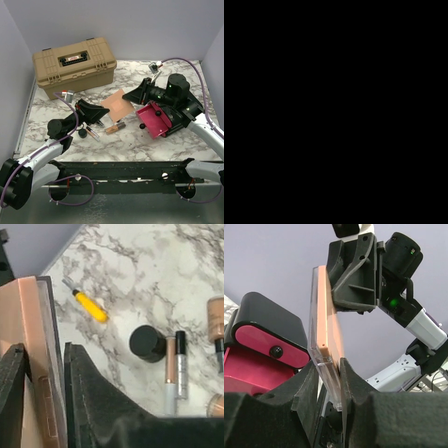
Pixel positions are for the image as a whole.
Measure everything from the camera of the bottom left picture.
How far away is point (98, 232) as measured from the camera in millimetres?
705

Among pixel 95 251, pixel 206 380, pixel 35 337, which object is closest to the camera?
pixel 35 337

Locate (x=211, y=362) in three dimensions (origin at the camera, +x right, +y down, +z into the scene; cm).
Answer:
(12.2, 3.2, 48.2)

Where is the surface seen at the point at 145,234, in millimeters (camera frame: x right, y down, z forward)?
(56, -172, 626)

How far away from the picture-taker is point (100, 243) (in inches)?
27.11

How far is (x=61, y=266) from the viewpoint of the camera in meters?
0.735

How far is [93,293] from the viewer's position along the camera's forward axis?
0.652 meters

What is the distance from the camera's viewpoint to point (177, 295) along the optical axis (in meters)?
0.547

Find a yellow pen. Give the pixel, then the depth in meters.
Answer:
(90, 304), 0.623 meters

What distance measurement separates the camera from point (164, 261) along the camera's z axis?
0.582 metres

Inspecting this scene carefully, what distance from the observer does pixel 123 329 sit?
1.915 feet

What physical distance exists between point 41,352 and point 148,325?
393 mm

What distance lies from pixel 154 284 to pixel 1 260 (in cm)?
34.8

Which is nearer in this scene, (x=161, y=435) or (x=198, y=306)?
(x=161, y=435)

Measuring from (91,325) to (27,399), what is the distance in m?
0.489

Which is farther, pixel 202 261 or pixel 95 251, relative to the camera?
pixel 95 251

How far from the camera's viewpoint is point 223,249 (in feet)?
1.733

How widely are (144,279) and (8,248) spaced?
1.045ft
